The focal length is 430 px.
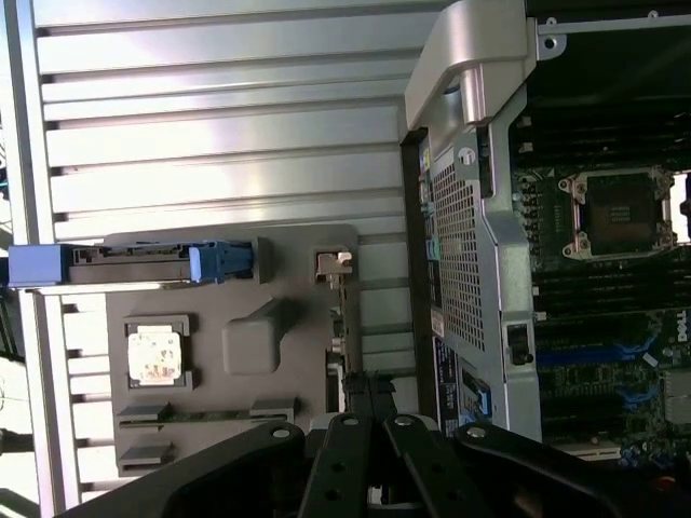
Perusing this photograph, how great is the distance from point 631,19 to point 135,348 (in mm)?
394

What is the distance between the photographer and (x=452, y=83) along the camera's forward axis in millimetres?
230

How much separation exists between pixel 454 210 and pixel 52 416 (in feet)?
1.253

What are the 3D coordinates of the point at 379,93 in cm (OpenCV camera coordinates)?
(3.1, -14.9, 36.8)

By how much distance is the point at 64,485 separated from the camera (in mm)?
375

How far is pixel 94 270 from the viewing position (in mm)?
218

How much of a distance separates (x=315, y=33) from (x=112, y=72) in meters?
0.180

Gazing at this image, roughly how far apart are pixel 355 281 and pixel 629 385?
0.251 meters

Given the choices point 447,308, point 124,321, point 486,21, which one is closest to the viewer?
point 486,21

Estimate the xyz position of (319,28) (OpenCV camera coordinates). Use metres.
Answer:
(-0.022, -0.204, 0.366)

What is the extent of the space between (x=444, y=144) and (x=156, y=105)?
251mm

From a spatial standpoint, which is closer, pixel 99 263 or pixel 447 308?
pixel 99 263

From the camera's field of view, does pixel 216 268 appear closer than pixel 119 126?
Yes

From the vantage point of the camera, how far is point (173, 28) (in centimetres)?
36.5

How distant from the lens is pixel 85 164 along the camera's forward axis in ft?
1.211

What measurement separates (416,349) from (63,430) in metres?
0.319

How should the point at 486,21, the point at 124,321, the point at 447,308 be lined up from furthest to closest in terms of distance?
the point at 124,321 → the point at 447,308 → the point at 486,21

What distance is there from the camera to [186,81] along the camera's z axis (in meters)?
0.366

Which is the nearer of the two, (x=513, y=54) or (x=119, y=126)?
(x=513, y=54)

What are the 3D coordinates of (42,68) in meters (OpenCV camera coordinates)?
(-0.262, -0.170, 0.365)

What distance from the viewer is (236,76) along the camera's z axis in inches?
14.43

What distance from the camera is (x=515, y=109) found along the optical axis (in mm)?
218

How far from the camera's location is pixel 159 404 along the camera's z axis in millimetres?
365
